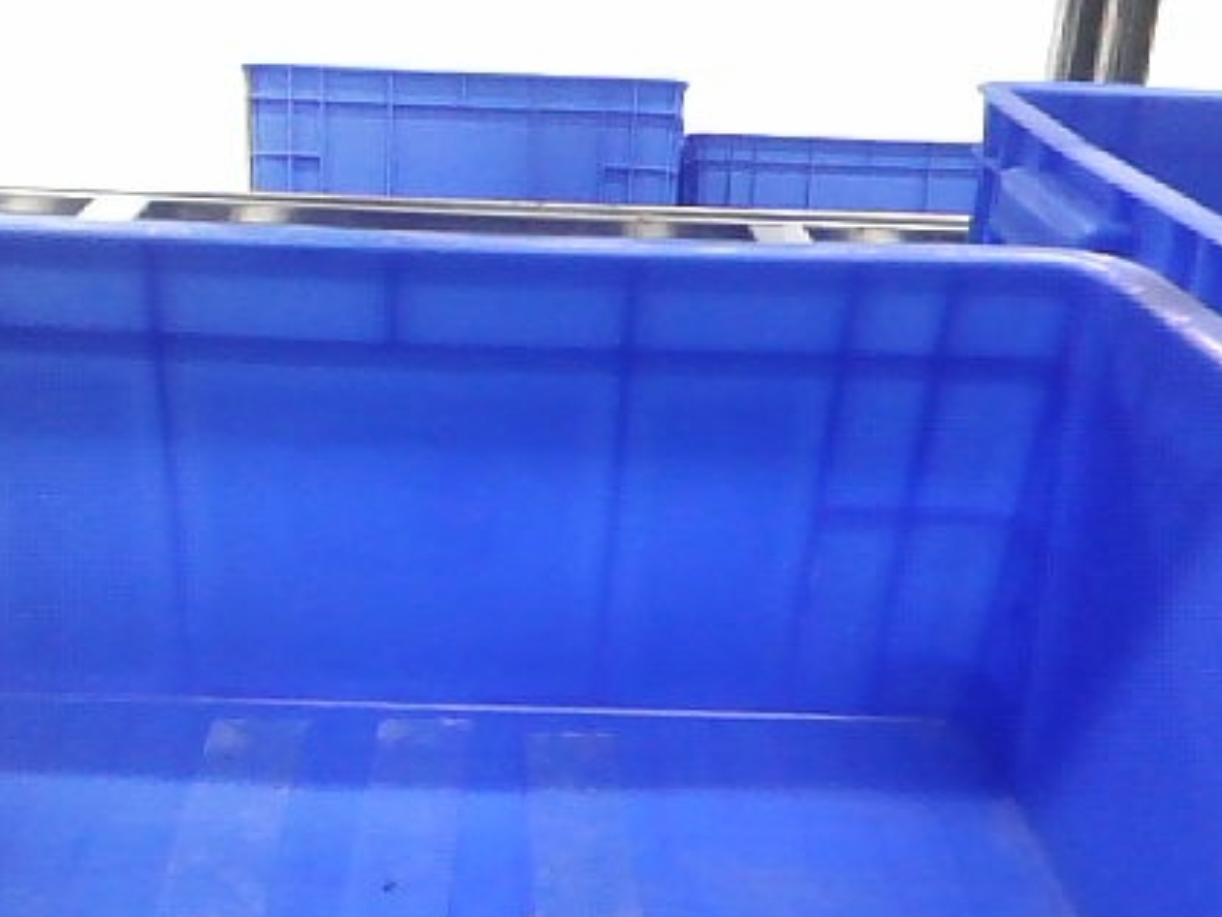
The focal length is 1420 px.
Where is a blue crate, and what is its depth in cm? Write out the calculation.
Position in the image: (365, 132)
Endpoints: (252, 127), (679, 144)
Apparent span = sqrt((679 - 252)^2 + (144 - 127)^2) = 427 px
Real span: about 33.8 cm
Depth = focal length * real span / apparent span = 1420 * 33.8 / 427 = 112.4 cm
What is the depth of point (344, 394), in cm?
40.9
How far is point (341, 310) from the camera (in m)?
0.397
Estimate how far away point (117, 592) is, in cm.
44.0
